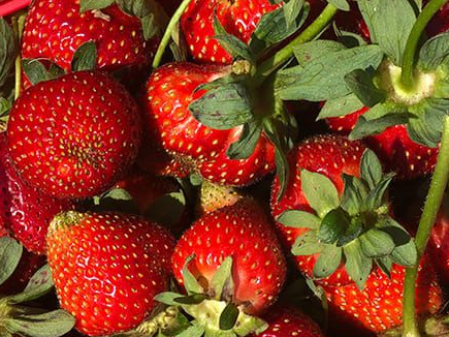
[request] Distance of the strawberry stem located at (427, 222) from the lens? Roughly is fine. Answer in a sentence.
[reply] From the viewpoint of this photo, the strawberry stem located at (427, 222) is 31 cm away.
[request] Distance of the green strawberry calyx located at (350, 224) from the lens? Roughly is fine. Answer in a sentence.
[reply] From the viewpoint of this photo, the green strawberry calyx located at (350, 224) is 31 cm away.
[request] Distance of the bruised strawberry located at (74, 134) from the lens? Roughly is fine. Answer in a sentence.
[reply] From the viewpoint of this photo, the bruised strawberry located at (74, 134) is 32 cm away.
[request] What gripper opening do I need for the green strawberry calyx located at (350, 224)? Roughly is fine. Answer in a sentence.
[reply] Measured across, the green strawberry calyx located at (350, 224) comes to 3 cm.
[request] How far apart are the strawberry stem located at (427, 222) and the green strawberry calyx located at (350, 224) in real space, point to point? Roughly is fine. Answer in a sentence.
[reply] The straight-line distance between the strawberry stem located at (427, 222) and the green strawberry calyx located at (350, 224) is 2 cm.
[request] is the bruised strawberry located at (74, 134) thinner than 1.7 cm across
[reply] no
